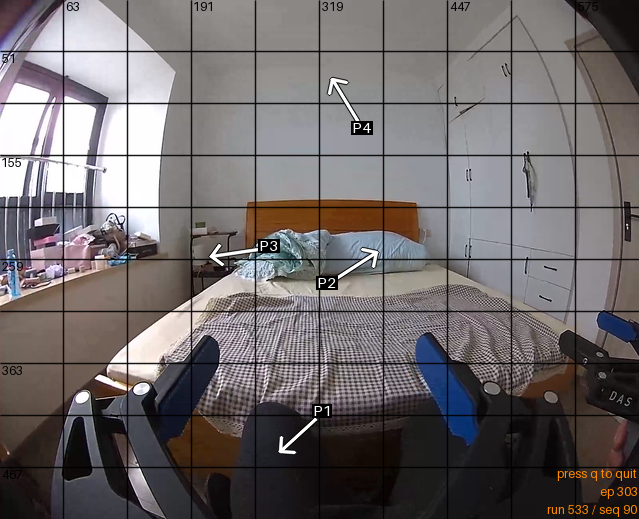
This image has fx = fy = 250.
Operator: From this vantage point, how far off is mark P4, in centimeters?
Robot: 227
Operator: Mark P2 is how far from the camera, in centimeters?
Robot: 177
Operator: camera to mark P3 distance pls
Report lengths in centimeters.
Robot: 213
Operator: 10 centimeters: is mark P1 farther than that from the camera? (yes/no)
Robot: yes
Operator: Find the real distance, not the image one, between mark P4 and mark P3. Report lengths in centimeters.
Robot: 234
